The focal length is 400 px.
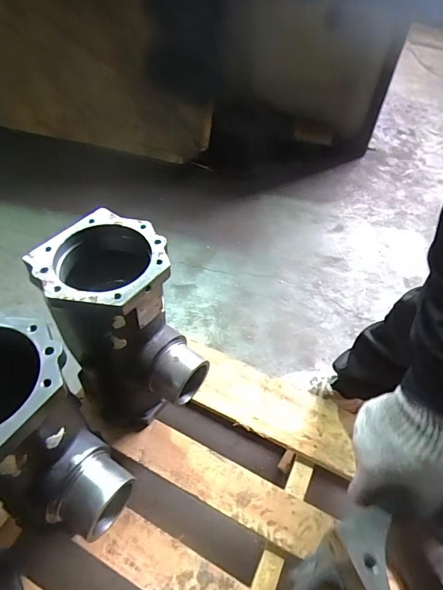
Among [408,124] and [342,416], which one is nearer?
[342,416]

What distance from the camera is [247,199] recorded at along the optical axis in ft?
5.393

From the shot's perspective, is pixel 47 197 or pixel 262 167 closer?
pixel 262 167

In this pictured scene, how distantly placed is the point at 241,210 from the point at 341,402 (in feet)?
2.884

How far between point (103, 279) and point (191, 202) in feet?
3.320

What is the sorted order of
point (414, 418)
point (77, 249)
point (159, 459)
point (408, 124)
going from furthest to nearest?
point (408, 124)
point (159, 459)
point (77, 249)
point (414, 418)

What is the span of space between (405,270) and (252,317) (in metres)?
0.569

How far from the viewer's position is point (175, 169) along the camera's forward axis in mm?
1846

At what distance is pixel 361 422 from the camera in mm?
389

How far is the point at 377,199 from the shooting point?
5.316 feet

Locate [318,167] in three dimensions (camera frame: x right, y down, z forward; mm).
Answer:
(438, -580, 1799)

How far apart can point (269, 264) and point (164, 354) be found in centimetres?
78.7

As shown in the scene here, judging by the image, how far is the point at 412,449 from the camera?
13.37 inches

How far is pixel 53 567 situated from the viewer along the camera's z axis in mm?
763

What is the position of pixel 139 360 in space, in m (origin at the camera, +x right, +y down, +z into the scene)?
(-0.142, 0.114, 0.688)

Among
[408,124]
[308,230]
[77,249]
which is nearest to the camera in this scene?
[77,249]

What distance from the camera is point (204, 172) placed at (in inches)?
70.56

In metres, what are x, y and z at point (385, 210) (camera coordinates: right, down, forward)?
(0.649, -0.337, 1.576)

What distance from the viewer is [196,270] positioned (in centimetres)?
136.0

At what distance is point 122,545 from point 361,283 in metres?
1.011

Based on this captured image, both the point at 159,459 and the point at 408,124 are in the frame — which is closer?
the point at 159,459

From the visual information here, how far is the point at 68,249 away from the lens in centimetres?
61.0

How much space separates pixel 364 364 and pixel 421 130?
5.452 ft
